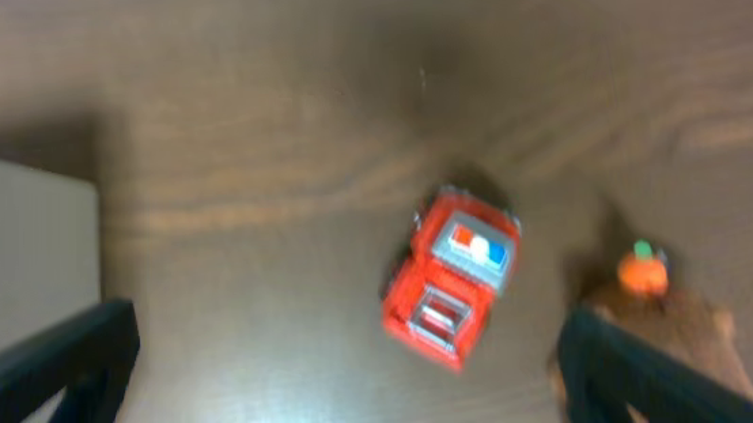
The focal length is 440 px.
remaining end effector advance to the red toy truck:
0.119m
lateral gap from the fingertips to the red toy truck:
right 0.057m
